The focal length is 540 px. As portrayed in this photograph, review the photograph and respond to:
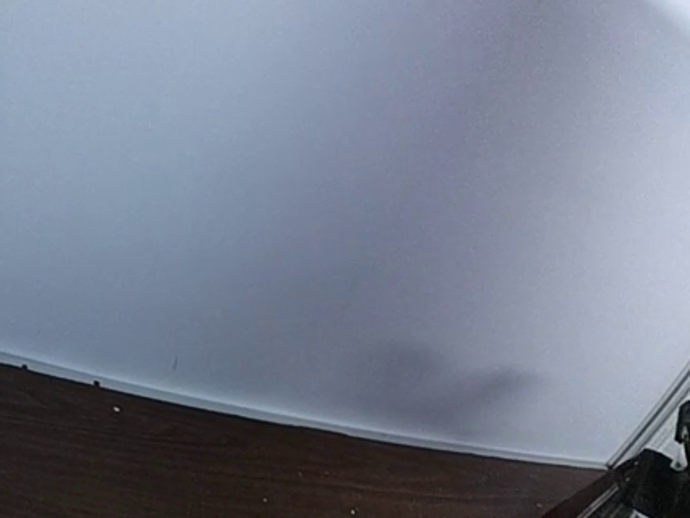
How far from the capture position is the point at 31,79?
464 mm

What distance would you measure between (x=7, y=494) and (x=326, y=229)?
44.3cm

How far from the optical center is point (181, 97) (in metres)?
0.512

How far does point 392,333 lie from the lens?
0.697 meters

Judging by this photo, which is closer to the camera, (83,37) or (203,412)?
(83,37)

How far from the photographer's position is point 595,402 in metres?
0.864

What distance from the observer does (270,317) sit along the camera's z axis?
647 millimetres

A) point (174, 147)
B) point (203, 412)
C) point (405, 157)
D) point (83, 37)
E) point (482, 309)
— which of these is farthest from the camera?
point (482, 309)

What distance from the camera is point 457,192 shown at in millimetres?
626

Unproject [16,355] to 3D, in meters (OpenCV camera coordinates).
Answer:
(-0.410, 0.114, 0.586)

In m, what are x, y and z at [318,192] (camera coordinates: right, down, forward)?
(-0.028, -0.072, 0.590)

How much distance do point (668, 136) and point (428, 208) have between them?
36.8 centimetres

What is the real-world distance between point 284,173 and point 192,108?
0.389 feet

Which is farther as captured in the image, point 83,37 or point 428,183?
point 428,183

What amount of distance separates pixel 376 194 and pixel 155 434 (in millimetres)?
376

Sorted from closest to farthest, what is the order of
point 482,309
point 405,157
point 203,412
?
1. point 405,157
2. point 203,412
3. point 482,309

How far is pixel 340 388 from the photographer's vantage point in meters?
0.721

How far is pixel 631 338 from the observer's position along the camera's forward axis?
811 mm

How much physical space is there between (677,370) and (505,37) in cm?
71.5

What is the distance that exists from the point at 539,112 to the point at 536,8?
12.1cm

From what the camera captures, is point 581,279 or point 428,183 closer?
point 428,183

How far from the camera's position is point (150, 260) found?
22.87 inches

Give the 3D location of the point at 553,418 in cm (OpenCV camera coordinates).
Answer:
(36.2, 26.3, 85.6)
